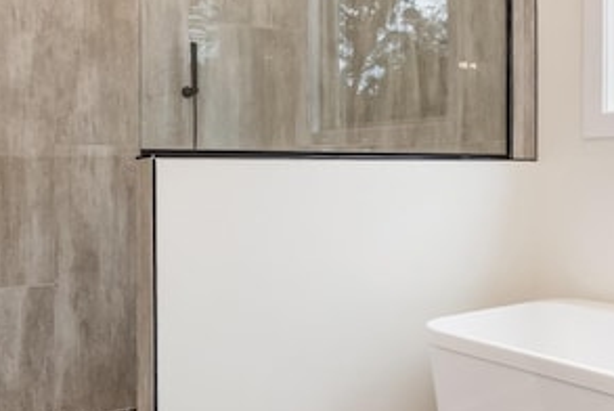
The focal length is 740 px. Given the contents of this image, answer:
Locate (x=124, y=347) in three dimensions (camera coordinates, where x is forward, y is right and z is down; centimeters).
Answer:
(341, -81, 63)

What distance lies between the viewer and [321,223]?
2432 mm

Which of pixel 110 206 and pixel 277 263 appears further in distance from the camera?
pixel 110 206

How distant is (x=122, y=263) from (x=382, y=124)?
4.57 ft

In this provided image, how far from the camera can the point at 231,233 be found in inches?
88.9

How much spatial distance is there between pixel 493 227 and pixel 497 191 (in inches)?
5.5

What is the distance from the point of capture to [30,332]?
3.20 meters

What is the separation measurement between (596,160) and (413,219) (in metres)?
0.71

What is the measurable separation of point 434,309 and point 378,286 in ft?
0.91

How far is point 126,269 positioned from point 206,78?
122 centimetres

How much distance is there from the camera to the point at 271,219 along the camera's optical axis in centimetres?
233

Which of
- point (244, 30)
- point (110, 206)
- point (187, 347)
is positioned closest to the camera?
point (187, 347)

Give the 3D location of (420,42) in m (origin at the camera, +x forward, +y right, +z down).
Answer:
(2.91, 0.46, -0.65)

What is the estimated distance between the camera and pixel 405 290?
8.63ft

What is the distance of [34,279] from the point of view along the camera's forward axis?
321cm

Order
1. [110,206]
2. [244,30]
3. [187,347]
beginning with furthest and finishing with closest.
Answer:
1. [110,206]
2. [244,30]
3. [187,347]

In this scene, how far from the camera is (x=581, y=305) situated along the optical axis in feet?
8.32

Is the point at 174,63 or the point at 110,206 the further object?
the point at 110,206

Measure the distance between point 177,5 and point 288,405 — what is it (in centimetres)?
137

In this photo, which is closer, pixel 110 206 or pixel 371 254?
pixel 371 254

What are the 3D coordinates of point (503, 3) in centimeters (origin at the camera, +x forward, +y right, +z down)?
(291, 80, -82)

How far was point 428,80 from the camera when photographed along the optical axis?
9.50 feet

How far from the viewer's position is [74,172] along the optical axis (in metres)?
3.27
